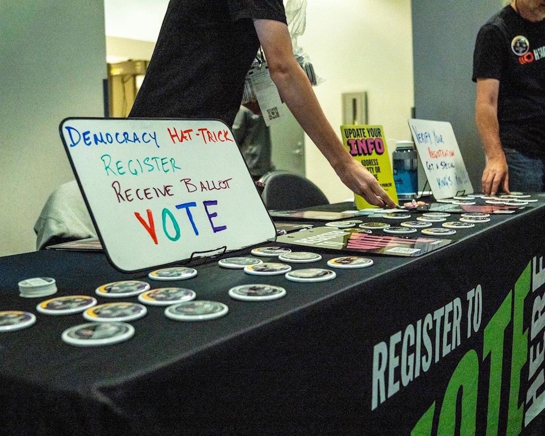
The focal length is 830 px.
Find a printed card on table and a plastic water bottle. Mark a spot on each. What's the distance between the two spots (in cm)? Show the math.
Printed card on table: at (370, 157), depth ≈ 266.4 cm
Plastic water bottle: at (405, 169), depth ≈ 288.5 cm
Difference in the image plane ≈ 15.2 cm
Depth difference = 288.5 − 266.4 = 22.1 cm
Total distance = √(difference in the image plane² + depth difference²) = √(15.2² + 22.1²) = 26.8 cm
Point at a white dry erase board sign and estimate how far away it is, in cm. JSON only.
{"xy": [164, 188], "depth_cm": 166.1}
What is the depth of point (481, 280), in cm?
194.4
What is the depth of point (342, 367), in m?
1.470
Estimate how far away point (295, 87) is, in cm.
213.4
